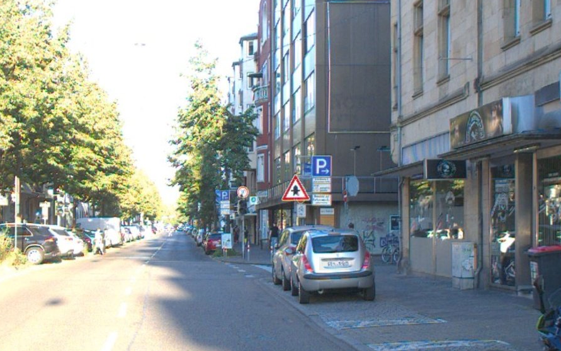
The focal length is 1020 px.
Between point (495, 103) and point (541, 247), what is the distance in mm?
5684

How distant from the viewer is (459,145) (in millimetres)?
22234

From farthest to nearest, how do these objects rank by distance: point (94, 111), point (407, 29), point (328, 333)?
point (94, 111), point (407, 29), point (328, 333)

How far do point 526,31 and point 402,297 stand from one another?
589 cm

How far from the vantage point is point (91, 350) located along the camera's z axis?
13.1 m

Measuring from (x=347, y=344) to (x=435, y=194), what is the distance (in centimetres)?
1430

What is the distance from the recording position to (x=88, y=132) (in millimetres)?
66311

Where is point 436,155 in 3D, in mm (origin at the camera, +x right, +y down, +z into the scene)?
(4176, -492, 27964)

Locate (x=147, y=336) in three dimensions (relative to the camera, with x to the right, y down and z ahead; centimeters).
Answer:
(-199, 228, 1495)

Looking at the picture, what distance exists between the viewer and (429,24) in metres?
29.1

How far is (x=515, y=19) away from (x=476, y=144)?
10.2 ft

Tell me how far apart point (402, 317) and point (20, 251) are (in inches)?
930

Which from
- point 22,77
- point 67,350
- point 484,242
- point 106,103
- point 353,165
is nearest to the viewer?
point 67,350

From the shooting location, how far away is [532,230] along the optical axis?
70.5ft

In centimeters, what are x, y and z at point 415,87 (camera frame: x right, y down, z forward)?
(397, -246, 3077)

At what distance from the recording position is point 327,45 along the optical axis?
52775 millimetres

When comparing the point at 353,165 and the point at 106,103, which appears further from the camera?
the point at 106,103

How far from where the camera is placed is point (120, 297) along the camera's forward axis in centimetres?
2301

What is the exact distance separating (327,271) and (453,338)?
24.1ft

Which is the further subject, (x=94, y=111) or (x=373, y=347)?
(x=94, y=111)

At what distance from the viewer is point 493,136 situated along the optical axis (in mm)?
19935

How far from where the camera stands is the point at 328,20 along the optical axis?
173ft

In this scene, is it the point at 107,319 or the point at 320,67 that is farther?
the point at 320,67
